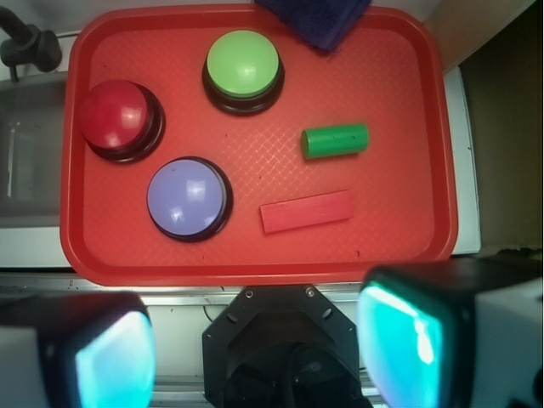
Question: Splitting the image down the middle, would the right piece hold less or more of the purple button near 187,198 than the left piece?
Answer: less

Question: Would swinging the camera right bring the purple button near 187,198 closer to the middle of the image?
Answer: no

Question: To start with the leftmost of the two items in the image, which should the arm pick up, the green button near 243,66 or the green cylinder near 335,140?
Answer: the green button

